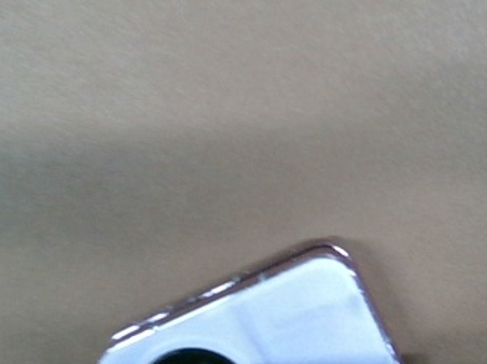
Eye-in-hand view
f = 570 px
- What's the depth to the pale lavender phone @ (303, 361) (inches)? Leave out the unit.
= 5.7
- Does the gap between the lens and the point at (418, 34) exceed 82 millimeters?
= yes
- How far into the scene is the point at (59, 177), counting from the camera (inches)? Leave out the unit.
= 6.4
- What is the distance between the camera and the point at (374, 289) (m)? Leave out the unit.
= 0.155
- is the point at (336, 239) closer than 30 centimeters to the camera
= yes
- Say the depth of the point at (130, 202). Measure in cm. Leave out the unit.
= 16.1
